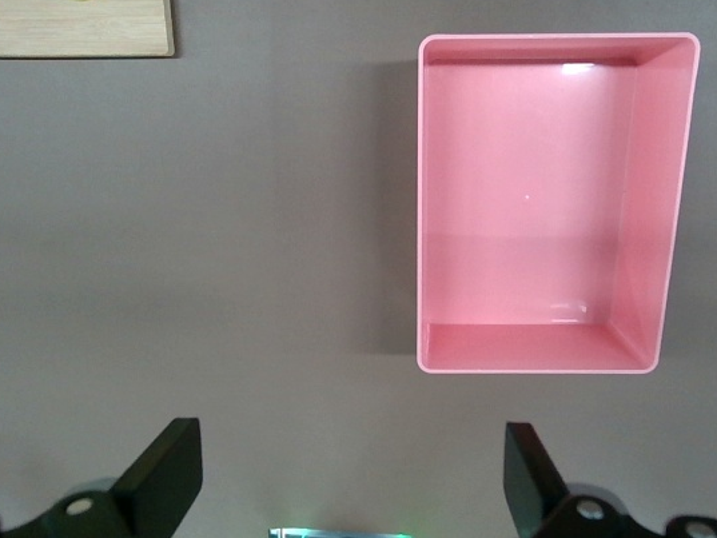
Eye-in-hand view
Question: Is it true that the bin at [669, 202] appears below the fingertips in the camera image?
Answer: no

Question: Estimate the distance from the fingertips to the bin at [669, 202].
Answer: 431 millimetres

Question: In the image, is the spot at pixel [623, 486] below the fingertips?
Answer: yes

